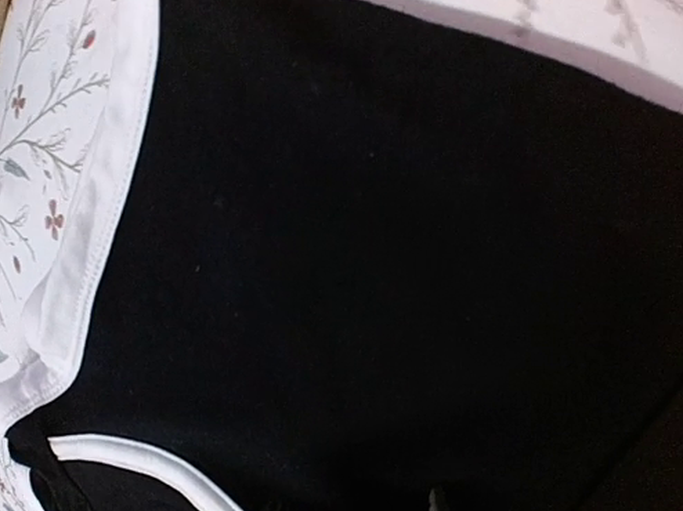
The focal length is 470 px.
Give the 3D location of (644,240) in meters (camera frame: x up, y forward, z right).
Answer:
(0.003, 0.069, 0.051)

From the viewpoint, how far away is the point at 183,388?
12.5cm

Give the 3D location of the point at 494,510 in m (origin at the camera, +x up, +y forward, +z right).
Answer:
(-0.053, 0.085, 0.032)

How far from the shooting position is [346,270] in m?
0.10

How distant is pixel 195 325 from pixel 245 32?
74 mm

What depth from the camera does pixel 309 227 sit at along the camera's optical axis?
99 millimetres

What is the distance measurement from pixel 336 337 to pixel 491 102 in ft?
0.18

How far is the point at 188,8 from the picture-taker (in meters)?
0.11

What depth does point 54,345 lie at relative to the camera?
0.505 ft

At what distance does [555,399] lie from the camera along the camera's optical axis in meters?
0.08

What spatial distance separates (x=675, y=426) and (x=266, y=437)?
0.304ft

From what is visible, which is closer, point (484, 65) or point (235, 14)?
point (484, 65)

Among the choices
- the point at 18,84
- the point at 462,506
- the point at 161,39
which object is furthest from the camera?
the point at 18,84

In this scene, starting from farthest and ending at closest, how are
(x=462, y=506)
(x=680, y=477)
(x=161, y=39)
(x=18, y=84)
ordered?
(x=18, y=84) → (x=161, y=39) → (x=462, y=506) → (x=680, y=477)

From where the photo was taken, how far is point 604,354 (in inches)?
2.88

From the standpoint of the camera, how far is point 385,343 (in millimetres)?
93

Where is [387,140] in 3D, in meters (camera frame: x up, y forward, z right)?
(0.022, 0.089, 0.009)

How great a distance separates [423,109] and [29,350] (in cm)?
18.3

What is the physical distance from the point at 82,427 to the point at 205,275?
0.10m

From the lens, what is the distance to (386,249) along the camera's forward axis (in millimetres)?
91

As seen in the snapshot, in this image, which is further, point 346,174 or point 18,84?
point 18,84

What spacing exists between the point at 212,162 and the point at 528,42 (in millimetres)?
75

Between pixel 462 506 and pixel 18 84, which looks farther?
pixel 18 84
